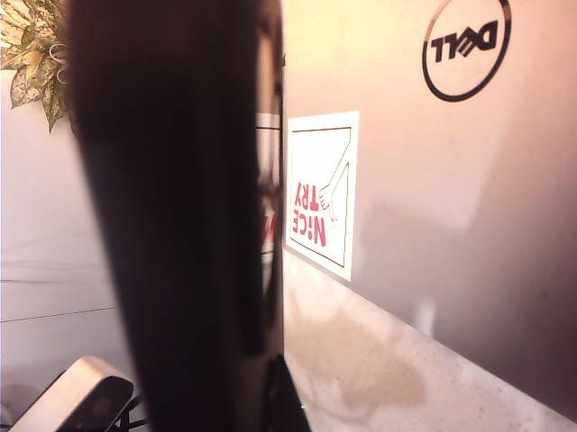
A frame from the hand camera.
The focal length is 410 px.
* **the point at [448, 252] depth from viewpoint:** 0.156 m
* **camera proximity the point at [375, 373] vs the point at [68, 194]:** the point at [375, 373]
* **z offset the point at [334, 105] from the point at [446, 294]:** 0.069 m
